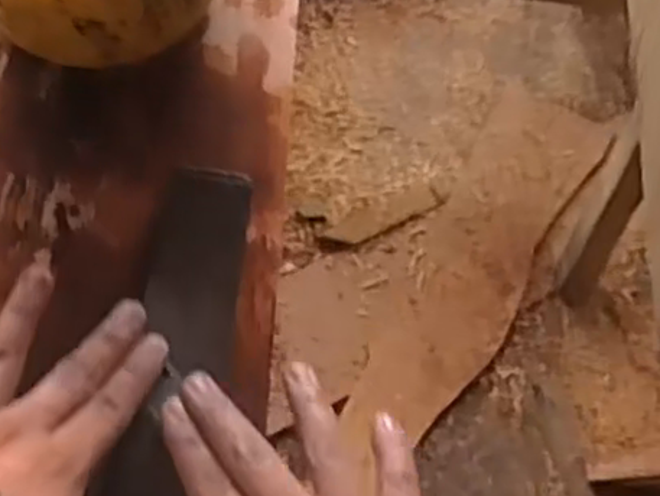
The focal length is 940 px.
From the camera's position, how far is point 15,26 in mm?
532

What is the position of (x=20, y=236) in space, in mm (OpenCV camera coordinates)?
(-188, -7, 545)

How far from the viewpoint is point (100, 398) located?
471 mm

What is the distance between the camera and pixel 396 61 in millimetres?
1757

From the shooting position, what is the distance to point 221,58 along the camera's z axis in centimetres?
59.9

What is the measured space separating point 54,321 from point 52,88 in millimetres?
153

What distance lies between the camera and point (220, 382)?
0.517 meters

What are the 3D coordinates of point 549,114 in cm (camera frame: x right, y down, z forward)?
(37.1, -24.0, 178.8)

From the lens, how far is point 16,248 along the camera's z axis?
1.779 feet

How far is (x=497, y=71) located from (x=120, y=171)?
52.21 inches

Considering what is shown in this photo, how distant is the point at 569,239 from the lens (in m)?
1.660

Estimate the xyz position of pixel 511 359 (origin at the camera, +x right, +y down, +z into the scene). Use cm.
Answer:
(26.8, 17.3, 158.7)

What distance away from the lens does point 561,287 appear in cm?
165.1

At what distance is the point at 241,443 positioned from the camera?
1.540ft
